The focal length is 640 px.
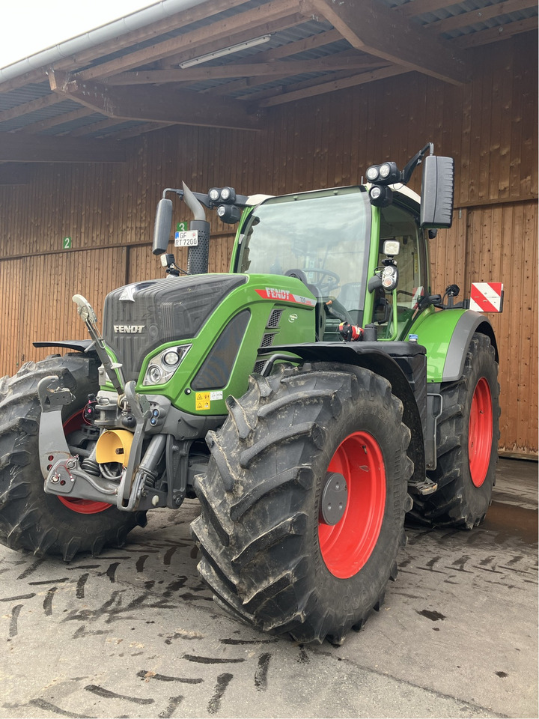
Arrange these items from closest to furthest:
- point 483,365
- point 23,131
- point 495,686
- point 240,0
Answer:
point 495,686, point 483,365, point 240,0, point 23,131

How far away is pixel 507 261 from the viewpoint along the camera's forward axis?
838cm

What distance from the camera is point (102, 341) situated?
3.41 meters

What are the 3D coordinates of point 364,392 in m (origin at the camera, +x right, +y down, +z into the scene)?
(0.45, 0.16, 3.07)

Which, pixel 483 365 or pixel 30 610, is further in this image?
pixel 483 365

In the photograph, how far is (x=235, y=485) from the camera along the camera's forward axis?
2.60 metres

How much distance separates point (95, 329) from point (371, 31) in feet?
17.7

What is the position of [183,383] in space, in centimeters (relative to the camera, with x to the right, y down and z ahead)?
(-43, 12, 322)

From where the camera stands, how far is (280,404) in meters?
2.74

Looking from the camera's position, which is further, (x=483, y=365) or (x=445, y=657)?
(x=483, y=365)

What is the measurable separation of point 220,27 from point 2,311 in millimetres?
10265

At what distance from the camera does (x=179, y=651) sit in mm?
2766

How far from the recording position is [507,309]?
8.41 metres

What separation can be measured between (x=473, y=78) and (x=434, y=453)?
626 centimetres

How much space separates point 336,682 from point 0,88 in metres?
9.53

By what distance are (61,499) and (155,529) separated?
1018 mm

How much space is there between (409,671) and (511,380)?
6.35 meters

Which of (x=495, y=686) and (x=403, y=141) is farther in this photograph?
(x=403, y=141)

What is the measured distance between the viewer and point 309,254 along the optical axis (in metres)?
4.24

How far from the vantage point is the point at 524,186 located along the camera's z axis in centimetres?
816

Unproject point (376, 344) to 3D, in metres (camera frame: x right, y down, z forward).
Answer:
(0.58, -0.08, 3.50)

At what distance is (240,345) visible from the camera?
341cm

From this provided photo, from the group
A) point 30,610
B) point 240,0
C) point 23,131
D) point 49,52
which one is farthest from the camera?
point 23,131
